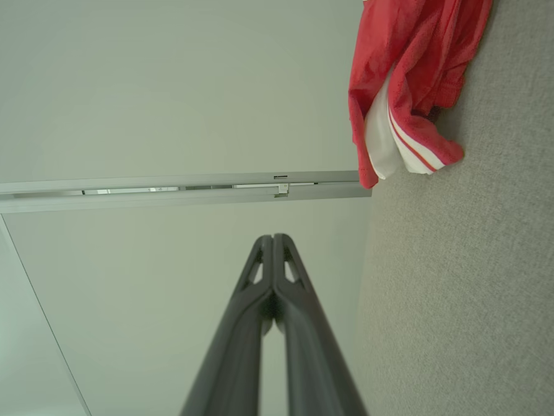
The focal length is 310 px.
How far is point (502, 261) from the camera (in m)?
0.169
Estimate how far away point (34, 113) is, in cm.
69.4
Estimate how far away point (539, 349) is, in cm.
14.9
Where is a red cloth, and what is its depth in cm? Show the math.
Position in the image: (419, 33)
Endpoints: (350, 78), (457, 97)
Apparent size = √((457 - 350)² + (97 - 78)²) = 109 px
Physical size ≈ 7.4 cm
Distance = focal length × physical size / apparent size = 310 × 7.4 / 109 = 21.0 cm
